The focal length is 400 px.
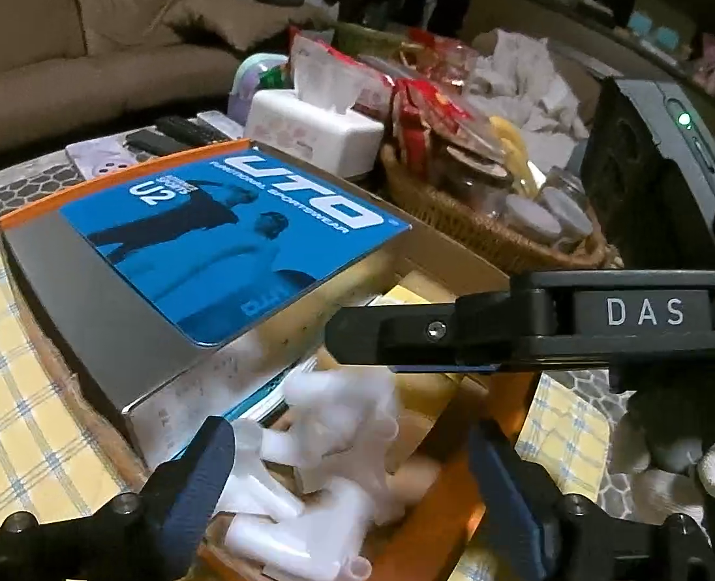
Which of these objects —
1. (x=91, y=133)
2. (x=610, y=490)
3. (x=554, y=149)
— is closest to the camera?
(x=610, y=490)

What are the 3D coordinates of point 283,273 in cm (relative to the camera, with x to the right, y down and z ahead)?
(-3.7, -0.9, 20.2)

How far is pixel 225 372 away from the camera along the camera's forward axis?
169 millimetres

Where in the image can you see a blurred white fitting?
(340, 414)

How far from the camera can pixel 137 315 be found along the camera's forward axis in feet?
0.51

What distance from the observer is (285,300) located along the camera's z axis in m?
0.19

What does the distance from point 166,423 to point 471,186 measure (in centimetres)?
39.9

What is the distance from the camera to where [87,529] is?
5.8cm

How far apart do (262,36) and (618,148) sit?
1.37 metres

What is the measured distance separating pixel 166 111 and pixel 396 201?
890 millimetres

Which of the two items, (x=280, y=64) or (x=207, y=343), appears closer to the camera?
(x=207, y=343)

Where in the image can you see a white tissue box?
(314, 127)

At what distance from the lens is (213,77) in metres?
1.07

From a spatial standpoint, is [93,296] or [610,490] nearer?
[93,296]

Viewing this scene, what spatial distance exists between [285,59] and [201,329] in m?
0.61

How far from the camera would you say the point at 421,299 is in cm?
27.1

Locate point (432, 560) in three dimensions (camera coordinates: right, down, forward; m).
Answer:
(0.027, 0.094, 0.117)

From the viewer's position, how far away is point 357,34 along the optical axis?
1.913 feet

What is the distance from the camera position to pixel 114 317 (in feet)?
0.49

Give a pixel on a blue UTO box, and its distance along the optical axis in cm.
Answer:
(236, 238), 21.5 cm
